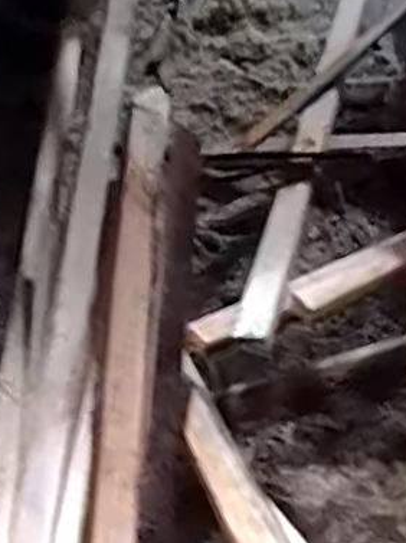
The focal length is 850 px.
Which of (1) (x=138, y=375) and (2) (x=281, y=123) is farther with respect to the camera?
(2) (x=281, y=123)

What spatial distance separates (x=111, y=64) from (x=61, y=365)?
198mm

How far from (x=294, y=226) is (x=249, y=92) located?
233mm

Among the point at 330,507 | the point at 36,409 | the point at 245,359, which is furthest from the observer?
the point at 245,359

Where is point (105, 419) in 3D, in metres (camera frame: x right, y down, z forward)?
(-0.047, 0.072, 0.404)

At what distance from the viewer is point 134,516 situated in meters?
0.38

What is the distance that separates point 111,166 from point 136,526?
217 millimetres

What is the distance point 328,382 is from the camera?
445mm

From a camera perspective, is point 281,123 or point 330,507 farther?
point 281,123

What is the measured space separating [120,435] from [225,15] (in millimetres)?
441

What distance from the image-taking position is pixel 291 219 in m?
0.47

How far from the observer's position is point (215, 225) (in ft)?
1.92

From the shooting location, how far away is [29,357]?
1.452 feet

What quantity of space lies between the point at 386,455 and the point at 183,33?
0.40m

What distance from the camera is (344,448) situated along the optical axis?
48.5 centimetres

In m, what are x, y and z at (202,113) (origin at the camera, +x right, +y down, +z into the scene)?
(-0.001, -0.122, 0.665)

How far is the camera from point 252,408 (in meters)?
0.45

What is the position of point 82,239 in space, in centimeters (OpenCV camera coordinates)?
(-6.6, -1.7, 46.1)

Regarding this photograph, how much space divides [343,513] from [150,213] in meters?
0.20

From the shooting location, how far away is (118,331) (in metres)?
0.43

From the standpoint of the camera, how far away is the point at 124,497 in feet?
1.26

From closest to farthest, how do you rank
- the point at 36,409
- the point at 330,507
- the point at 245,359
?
the point at 36,409, the point at 330,507, the point at 245,359

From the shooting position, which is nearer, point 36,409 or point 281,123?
point 36,409
